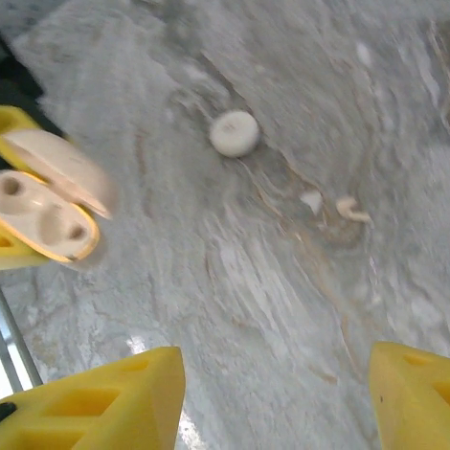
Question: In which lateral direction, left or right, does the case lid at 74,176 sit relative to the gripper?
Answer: left

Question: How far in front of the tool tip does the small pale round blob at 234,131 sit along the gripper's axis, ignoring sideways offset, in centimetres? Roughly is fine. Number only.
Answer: 30

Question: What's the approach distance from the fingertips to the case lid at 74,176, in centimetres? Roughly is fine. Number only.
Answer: 6

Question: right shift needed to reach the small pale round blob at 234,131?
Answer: No

